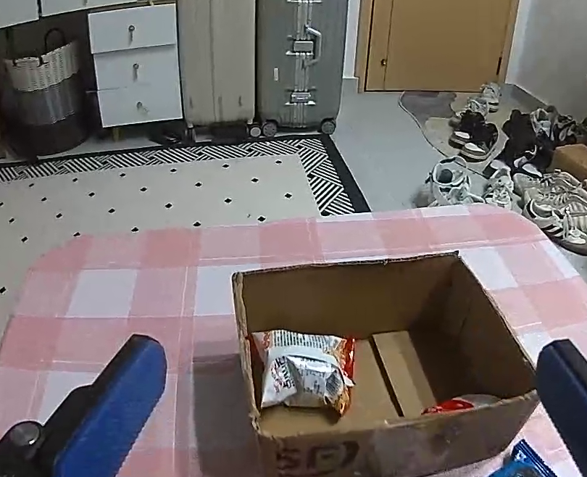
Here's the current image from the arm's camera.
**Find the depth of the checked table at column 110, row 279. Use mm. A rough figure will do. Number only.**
608

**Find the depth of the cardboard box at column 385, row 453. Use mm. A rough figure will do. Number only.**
325

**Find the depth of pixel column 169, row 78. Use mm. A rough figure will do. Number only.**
1942

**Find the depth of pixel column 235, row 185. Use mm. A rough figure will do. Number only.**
1964

